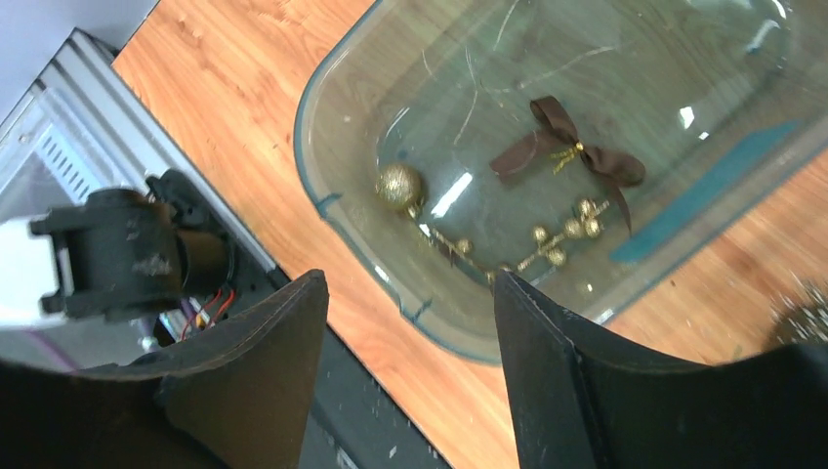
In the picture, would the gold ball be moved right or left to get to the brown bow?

right

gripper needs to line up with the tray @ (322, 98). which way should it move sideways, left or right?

left

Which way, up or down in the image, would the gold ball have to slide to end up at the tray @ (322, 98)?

up

